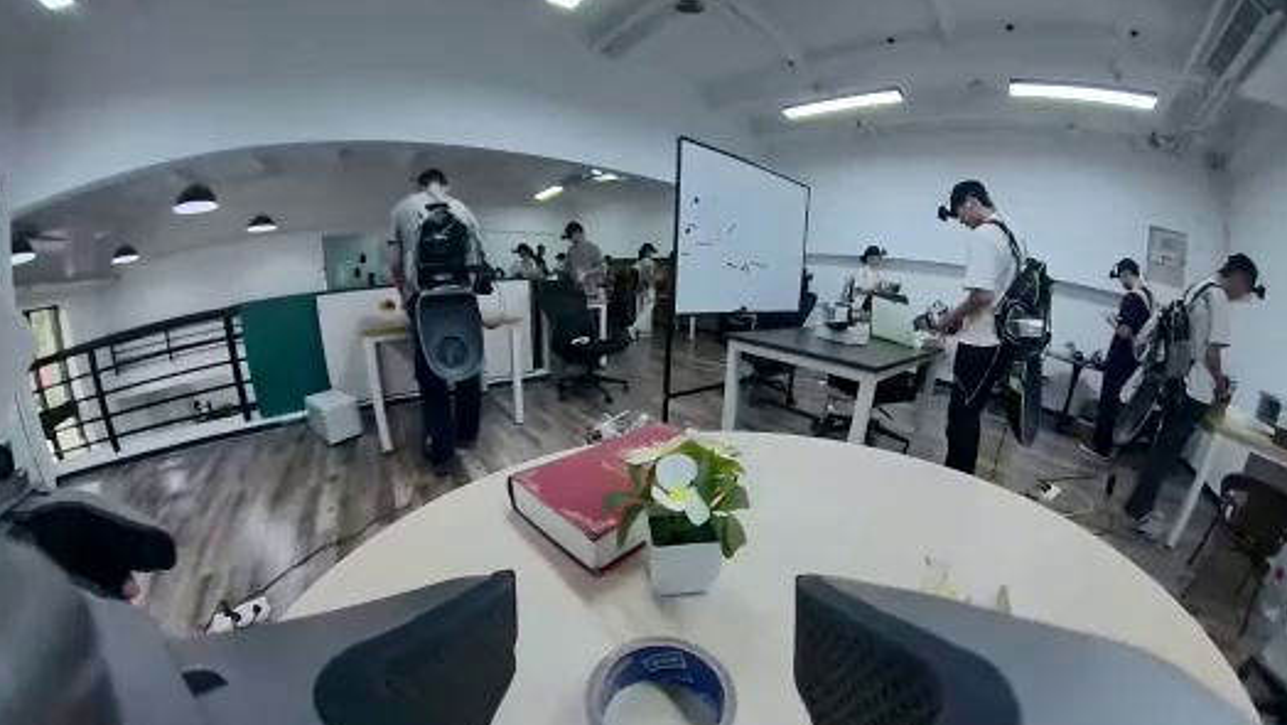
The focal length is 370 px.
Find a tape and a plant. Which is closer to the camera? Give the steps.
Tape: at (649, 662), depth ~ 23.6 cm
Plant: at (686, 487), depth ~ 29.2 cm
Depths: 23.6 < 29.2
Closer: tape
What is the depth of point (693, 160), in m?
1.708
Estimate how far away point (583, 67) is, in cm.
301.4
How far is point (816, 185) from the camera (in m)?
4.493
